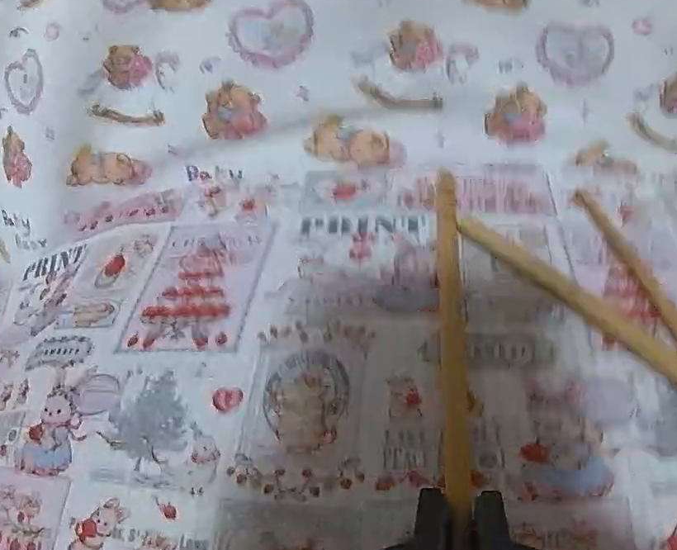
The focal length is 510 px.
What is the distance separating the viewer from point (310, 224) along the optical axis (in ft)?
0.732

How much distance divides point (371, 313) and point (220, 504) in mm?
83

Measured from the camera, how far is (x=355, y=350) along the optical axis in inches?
6.60

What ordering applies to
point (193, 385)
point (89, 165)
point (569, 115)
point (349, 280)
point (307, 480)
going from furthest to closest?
point (89, 165)
point (569, 115)
point (349, 280)
point (193, 385)
point (307, 480)

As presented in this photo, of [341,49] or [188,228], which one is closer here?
[341,49]

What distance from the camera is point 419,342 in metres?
0.167

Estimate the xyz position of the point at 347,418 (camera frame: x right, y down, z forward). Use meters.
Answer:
(0.002, 0.043, 0.149)

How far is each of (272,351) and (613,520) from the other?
0.398ft

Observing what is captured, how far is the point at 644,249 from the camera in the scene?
0.189 m

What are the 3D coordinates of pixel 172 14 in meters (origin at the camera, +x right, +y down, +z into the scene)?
(-0.078, -0.116, 0.196)

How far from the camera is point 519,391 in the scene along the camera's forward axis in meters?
0.146

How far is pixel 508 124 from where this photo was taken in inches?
9.04

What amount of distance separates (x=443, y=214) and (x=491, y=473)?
12.1cm

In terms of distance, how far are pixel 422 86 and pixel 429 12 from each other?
0.036m

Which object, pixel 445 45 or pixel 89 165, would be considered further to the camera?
pixel 89 165

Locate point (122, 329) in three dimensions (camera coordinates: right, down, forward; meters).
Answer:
(-0.089, 0.018, 0.194)

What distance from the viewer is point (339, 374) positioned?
0.529ft

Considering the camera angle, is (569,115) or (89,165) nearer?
(569,115)

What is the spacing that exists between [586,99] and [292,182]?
146mm

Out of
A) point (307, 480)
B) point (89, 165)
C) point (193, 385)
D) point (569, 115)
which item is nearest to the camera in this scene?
point (307, 480)

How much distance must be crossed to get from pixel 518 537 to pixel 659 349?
86 mm

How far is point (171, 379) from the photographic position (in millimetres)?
171

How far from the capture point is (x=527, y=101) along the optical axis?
0.720 ft
